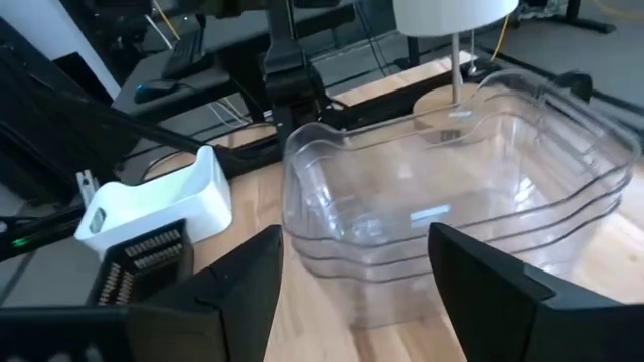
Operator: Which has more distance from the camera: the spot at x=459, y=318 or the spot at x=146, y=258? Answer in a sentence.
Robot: In terms of distance to the camera, between the spot at x=146, y=258 and the spot at x=459, y=318 the larger belongs to the spot at x=146, y=258.
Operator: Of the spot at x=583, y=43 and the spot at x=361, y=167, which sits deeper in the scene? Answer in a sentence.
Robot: Measured from the camera, the farther of the spot at x=583, y=43 and the spot at x=361, y=167 is the spot at x=583, y=43.
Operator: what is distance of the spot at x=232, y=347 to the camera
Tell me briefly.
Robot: The spot at x=232, y=347 sits 2.5 inches from the camera.
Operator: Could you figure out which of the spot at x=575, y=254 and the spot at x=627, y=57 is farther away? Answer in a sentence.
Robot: Measured from the camera, the farther of the spot at x=575, y=254 and the spot at x=627, y=57 is the spot at x=627, y=57.
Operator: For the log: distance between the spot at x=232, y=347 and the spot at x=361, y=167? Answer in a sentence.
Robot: The real-world distance between the spot at x=232, y=347 and the spot at x=361, y=167 is approximately 18.7 inches.
